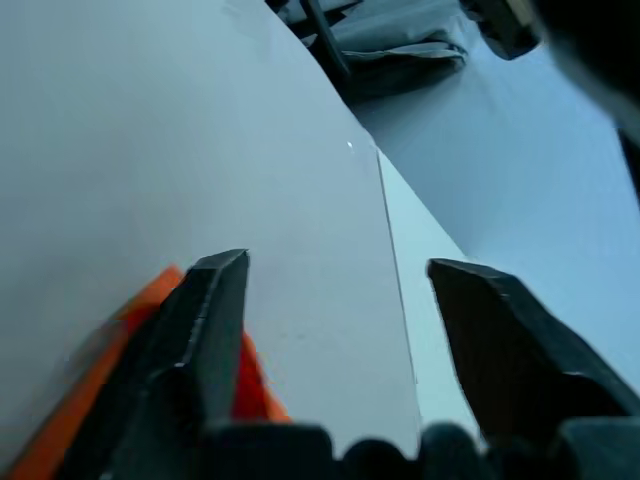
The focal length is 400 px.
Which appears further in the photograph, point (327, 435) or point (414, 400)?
point (414, 400)

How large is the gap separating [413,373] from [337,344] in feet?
0.439

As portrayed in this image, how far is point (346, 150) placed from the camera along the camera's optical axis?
19.40 inches

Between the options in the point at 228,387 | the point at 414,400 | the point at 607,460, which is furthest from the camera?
the point at 414,400

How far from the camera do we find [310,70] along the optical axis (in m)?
0.506

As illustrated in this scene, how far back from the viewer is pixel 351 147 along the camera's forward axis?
51.3cm

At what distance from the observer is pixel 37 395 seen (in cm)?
11.9

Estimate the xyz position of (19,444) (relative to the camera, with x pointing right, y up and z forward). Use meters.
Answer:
(-0.085, -0.060, 0.112)

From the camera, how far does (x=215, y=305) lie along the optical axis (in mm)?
70

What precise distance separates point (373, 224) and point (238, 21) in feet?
0.831

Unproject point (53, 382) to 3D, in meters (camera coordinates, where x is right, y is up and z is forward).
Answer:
(-0.083, -0.047, 0.124)

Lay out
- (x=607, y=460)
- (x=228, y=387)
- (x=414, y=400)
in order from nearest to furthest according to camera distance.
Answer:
(x=607, y=460) → (x=228, y=387) → (x=414, y=400)

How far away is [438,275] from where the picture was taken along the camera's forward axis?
0.335 feet

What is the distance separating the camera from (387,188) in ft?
1.868

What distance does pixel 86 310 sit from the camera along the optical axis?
0.461 ft

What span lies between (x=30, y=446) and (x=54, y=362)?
0.079ft

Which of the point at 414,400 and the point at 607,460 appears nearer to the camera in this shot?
the point at 607,460

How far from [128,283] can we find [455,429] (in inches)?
5.51

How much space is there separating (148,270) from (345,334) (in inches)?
6.45

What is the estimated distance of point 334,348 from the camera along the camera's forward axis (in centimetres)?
26.9

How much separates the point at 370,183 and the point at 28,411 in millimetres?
447

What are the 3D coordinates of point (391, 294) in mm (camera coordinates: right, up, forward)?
(79, -61, 410)
